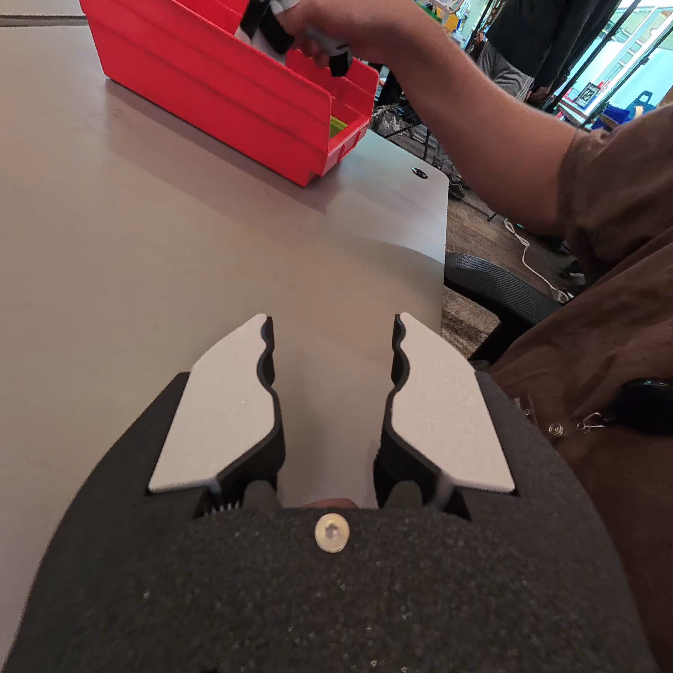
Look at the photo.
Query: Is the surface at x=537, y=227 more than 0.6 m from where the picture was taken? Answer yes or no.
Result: no
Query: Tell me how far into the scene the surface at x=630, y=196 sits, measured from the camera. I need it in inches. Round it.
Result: ~11 in
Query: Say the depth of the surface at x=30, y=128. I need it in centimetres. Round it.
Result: ~25 cm
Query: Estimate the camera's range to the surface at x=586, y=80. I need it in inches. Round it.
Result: ~154 in
